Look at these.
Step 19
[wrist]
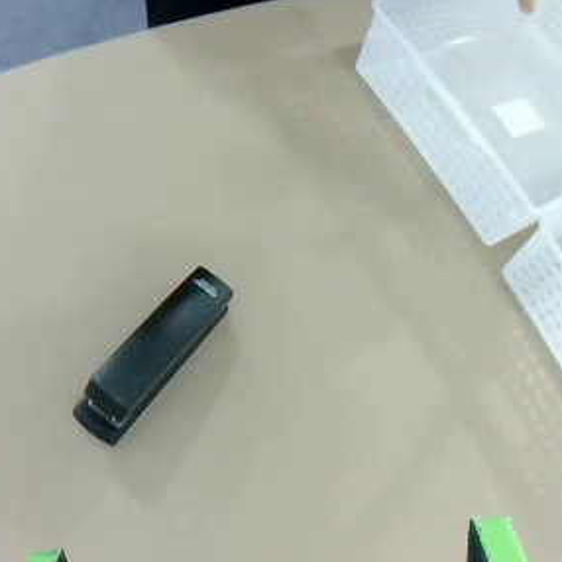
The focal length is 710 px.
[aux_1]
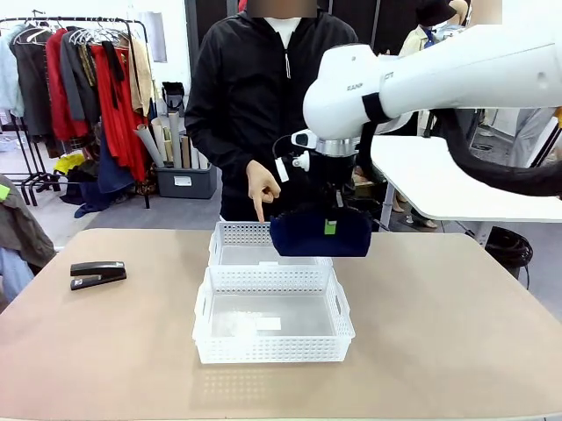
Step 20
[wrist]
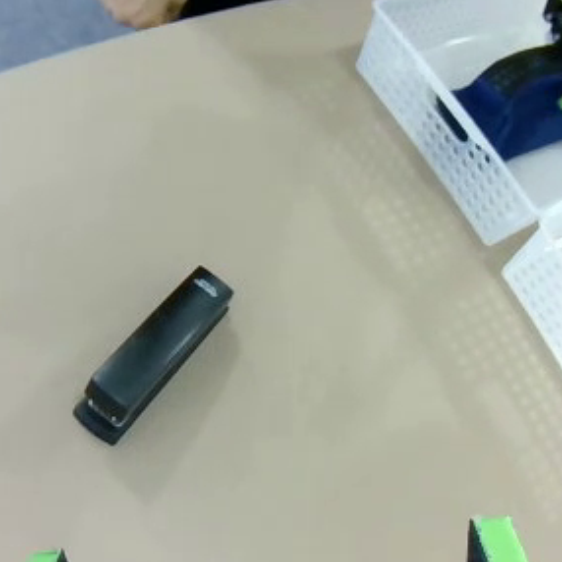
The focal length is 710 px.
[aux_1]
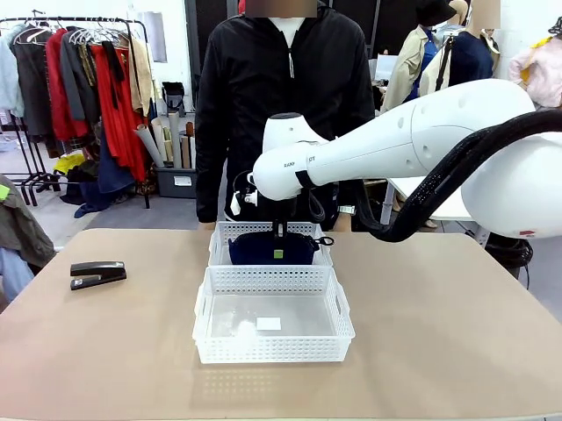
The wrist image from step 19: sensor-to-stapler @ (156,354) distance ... 39.5 cm.
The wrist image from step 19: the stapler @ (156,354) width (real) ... 3.3 cm.
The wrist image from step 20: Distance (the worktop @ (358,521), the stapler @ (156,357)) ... 17.0 cm.
